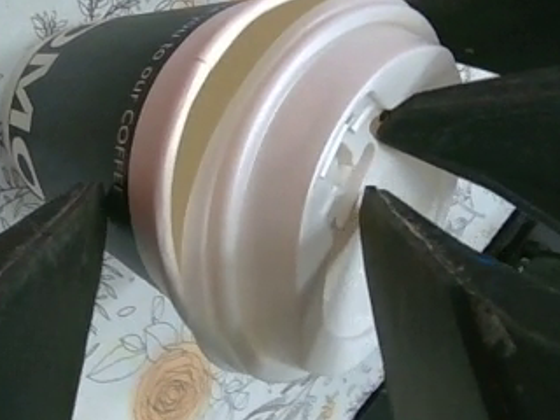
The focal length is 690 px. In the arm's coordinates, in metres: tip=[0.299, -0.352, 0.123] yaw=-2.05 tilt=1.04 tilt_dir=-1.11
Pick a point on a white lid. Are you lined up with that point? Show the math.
White lid: at (272, 259)
Where the gripper would land if lowered straight down: (233, 201)
Offset right in the image ≈ -0.006 m (measured parallel to the ground, though from here the point appears right of the landing spot)
Offset up in the image ≈ -0.009 m
Image right, in the arm's axes = (cos(yaw), sin(yaw)) = (cos(-2.05), sin(-2.05)) = (-0.461, -0.887)
Image up, in the arm's axes = (-sin(yaw), cos(yaw)) = (0.887, -0.461)
Move = offset right * image right + offset up * image up = -0.006 * (-0.461, -0.887) + (-0.009) * (0.887, -0.461) = (-0.005, 0.009) m
Target = tip + move = (0.299, -0.352) + (-0.005, 0.009) = (0.294, -0.343) m
Length of the move = sqrt((-0.005)^2 + 0.009^2) = 0.010 m
Lined up (within 0.02 m)? 0.010 < 0.02, so yes
